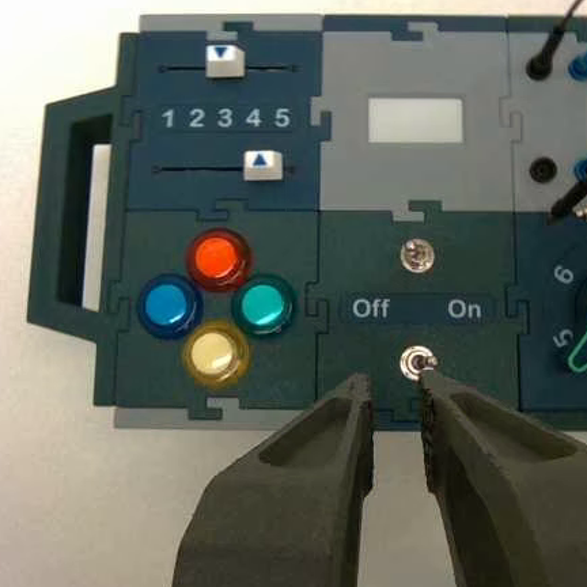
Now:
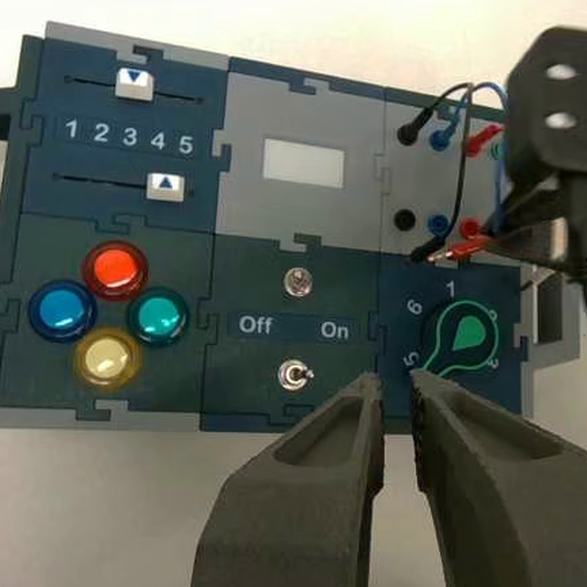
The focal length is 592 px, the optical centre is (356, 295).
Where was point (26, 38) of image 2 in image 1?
[122, 36]
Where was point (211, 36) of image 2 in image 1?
[318, 7]
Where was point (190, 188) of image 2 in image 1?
[290, 163]
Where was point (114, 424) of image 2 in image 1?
[225, 424]
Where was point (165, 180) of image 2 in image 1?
[258, 157]
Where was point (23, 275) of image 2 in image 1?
[131, 272]
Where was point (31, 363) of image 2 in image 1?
[144, 361]
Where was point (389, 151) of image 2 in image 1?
[517, 91]
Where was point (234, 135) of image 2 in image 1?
[333, 99]
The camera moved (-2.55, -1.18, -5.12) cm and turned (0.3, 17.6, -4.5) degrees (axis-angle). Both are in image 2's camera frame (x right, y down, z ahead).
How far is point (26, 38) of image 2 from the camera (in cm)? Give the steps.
Same point in image 1: (122, 36)
Lens distortion: small
Corrected for the turn = (122, 36) rotated by (-0.3, -17.6, 4.5) degrees = (-97, -38)
Disparity in x = -97 - 26 = -123 px
Pixels from centre = -97 - 356 = -453 px
Depth = (focal length * move right - pixels from centre * move ahead) / disparity = (592 * (-2.55) - (-453) * (-5.12)) / (-123) = (-1509.6 - 2319.36) / (-123) = -3828.96 / (-123) = 31.1 cm
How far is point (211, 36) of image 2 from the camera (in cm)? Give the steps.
Same point in image 1: (318, 7)
Lens distortion: small
Corrected for the turn = (318, 7) rotated by (-0.3, -17.6, 4.5) degrees = (151, -17)
Disparity in x = 151 - 211 = -60 px
Pixels from centre = 151 - 356 = -205 px
Depth = (focal length * move right - pixels from centre * move ahead) / disparity = (592 * (-2.55) - (-205) * (-5.12)) / (-60) = (-1509.6 - 1049.6) / (-60) = -2559.2 / (-60) = 42.7 cm
